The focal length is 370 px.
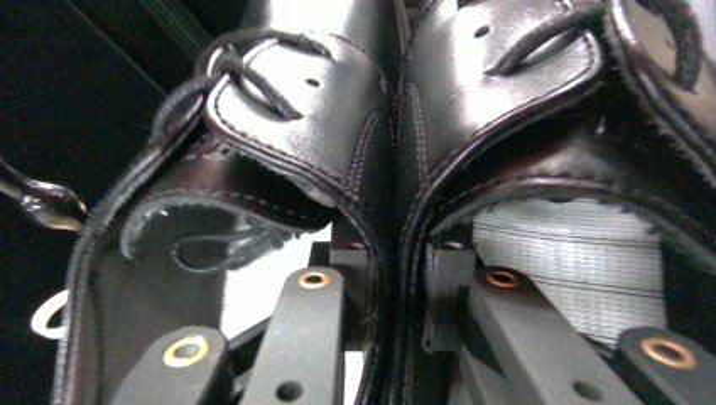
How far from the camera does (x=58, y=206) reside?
136 mm

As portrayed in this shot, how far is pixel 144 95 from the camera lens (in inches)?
32.95
